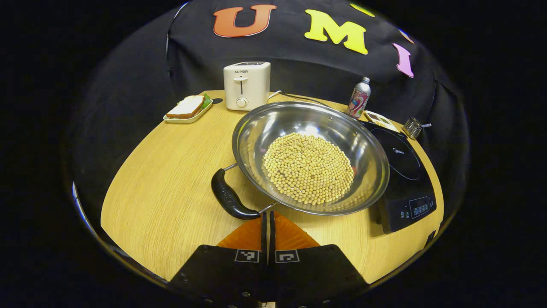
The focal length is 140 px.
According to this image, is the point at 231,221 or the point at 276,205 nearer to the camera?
the point at 231,221

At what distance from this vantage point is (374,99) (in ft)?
1.770

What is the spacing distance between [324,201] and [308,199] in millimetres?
27

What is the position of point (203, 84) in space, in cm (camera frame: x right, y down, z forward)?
(-35.0, -41.6, 53.4)

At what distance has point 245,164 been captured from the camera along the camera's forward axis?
0.178 metres

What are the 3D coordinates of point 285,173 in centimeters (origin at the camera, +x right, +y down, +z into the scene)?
(2.2, 3.1, 22.7)

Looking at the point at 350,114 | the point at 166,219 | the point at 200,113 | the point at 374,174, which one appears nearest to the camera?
the point at 166,219

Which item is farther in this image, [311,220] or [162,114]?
[162,114]

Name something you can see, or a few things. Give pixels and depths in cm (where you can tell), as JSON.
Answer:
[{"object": "wooden table", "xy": [171, 179], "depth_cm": 19.9}, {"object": "steel pot", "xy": [316, 122], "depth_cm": 28.8}, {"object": "compartment dish", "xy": [381, 120], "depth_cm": 41.3}, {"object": "black induction cooktop", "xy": [406, 179]}, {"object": "white toaster", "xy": [247, 85], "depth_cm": 30.4}, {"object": "small metal rack", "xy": [413, 127]}]

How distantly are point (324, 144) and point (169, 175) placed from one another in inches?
12.70

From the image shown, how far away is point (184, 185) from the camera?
196 millimetres

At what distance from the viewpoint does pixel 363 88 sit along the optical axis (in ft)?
1.041

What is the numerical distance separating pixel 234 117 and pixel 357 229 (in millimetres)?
400

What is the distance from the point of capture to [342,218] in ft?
0.576

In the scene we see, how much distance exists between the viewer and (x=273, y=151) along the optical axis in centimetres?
25.6

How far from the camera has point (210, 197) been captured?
18.8cm

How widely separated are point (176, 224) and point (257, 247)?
15.7 cm

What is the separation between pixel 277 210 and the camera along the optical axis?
0.184 metres
